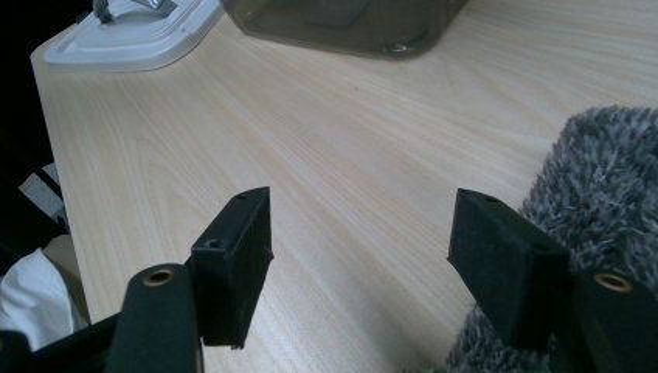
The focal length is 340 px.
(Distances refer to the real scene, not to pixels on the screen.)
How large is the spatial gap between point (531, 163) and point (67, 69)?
0.48 m

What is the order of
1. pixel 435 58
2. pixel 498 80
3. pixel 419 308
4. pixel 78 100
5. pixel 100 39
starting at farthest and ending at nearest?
pixel 100 39, pixel 78 100, pixel 435 58, pixel 498 80, pixel 419 308

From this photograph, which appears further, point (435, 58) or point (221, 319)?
point (435, 58)

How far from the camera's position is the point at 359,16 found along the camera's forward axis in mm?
213

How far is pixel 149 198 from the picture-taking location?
0.729 ft

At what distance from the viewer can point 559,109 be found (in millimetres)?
167

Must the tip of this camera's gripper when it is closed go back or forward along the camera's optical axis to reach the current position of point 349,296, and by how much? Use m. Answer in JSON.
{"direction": "forward", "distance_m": 0.034}

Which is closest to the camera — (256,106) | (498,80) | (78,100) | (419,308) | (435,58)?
(419,308)

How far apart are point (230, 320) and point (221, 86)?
0.24m

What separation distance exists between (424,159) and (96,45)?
15.21 inches

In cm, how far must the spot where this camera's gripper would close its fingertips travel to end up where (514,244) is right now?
5.2

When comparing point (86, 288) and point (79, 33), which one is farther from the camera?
point (79, 33)

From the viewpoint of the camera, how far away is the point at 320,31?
0.24 metres

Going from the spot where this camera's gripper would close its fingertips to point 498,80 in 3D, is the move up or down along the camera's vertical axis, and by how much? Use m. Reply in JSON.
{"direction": "up", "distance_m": 0.067}

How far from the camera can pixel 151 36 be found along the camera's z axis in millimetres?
337

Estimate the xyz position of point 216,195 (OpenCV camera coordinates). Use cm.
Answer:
(-6.8, 0.5, 20.5)

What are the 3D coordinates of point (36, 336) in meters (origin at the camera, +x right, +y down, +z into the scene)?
(-0.241, 0.124, 0.277)

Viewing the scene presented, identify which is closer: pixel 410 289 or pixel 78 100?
pixel 410 289

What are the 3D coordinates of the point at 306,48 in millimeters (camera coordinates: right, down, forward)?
(-18, -109, 267)

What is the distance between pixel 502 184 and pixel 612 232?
0.06 meters

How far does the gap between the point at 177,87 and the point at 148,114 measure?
34mm

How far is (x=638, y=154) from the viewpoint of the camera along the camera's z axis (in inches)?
3.73

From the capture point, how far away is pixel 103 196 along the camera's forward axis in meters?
0.24

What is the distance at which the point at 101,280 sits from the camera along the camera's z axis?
194 mm

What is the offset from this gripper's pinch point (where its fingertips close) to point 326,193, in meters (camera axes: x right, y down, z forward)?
(-0.010, -0.003, 0.069)

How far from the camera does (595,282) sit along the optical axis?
61mm

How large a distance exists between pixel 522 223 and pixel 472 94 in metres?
0.13
